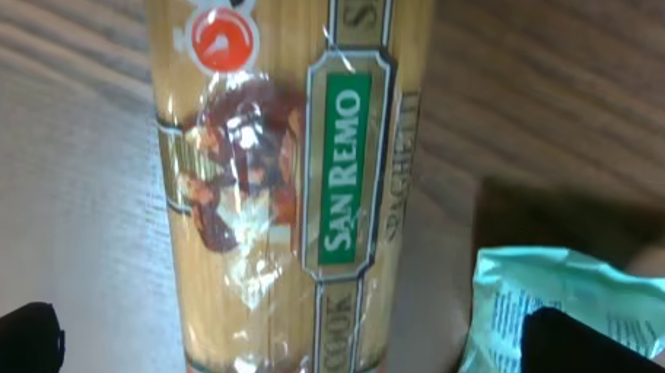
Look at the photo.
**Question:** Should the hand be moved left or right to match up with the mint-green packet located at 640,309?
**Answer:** Right, as far as I can tell.

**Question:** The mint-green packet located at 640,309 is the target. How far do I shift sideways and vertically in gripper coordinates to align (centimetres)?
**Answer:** Move the gripper 13 centimetres to the right and 5 centimetres down.

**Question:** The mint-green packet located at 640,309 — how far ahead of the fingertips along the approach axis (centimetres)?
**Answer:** 6 centimetres from the fingertips.

